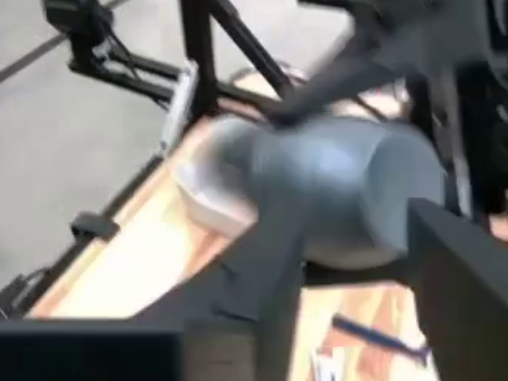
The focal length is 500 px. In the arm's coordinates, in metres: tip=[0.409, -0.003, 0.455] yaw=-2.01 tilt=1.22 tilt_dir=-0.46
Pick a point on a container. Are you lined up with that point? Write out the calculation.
Container: at (323, 185)
Spot straight below the gripper: (345, 267)
Gap right in the image ~ -0.006 m
Gap up in the image ~ 0.016 m
Image right, in the arm's axes = (cos(yaw), sin(yaw)) = (cos(-2.01), sin(-2.01)) = (-0.425, -0.905)
Image up, in the arm's axes = (-sin(yaw), cos(yaw)) = (0.905, -0.425)
Move = gap right * image right + gap up * image up = -0.006 * (-0.425, -0.905) + 0.016 * (0.905, -0.425) = (0.017, -0.001) m
Target = tip + move = (0.409, -0.003) + (0.017, -0.001) = (0.426, -0.004) m
Length of the move = sqrt(0.017**2 + (-0.001)**2) = 0.017 m
Lined up (within 0.02 m)? 0.017 < 0.02, so yes
